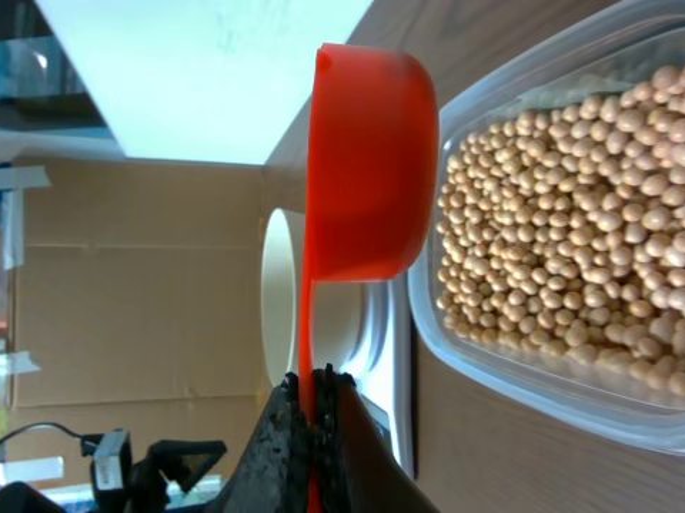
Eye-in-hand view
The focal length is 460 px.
Farther one, the spot at pixel (377, 151) or the spot at pixel (169, 164)?

spot at pixel (169, 164)

quick check: the spot at pixel (461, 200) or the spot at pixel (106, 230) closer to cam?

spot at pixel (461, 200)

What's the depth to the spot at pixel (14, 96) in centimeters? Just the number.

95.1

How far is the spot at pixel (169, 164) away from the spot at pixel (243, 275) in centimeters? Just the number.

34.0

If I drew a straight line from the spot at pixel (377, 151) to the spot at pixel (106, 230), how long would it be in centimeters? Just the number.

115.5

What distance is the spot at pixel (133, 214) from the camera at in centimeters? Just the number.

111.0

Quick one: depth of the spot at pixel (243, 275) in centimeters? Just the number.

119.5

